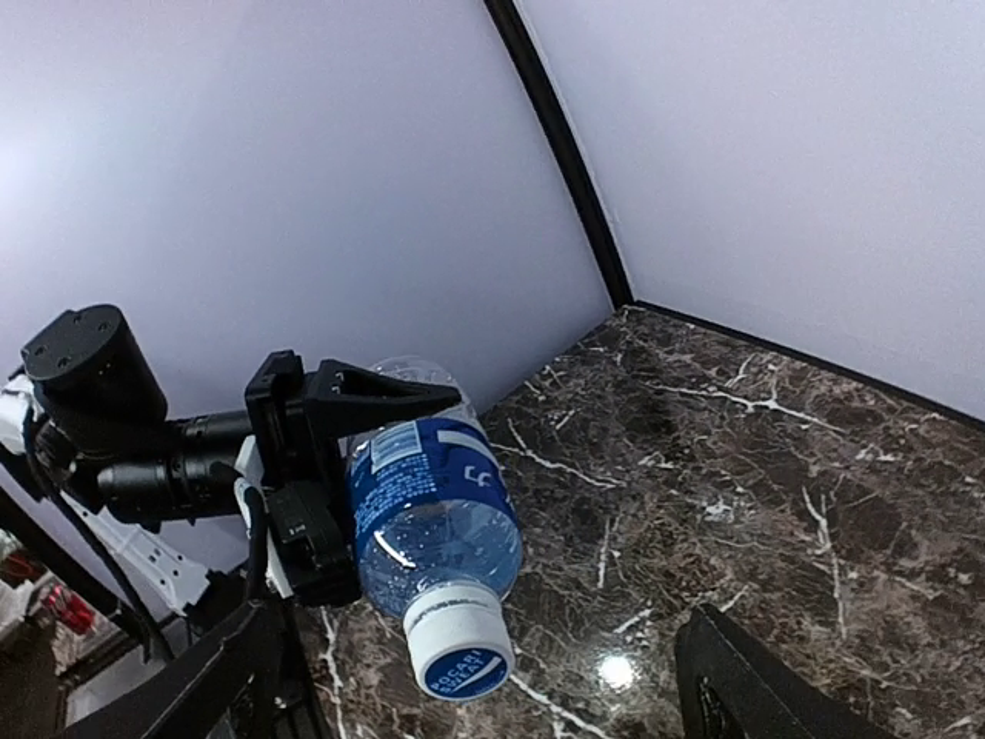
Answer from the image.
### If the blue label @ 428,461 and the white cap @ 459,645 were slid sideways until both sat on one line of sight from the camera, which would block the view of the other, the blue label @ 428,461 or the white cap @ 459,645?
the white cap

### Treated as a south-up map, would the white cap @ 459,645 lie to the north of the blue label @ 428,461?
yes

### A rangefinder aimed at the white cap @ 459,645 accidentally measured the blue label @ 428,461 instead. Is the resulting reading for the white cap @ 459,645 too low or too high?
too high

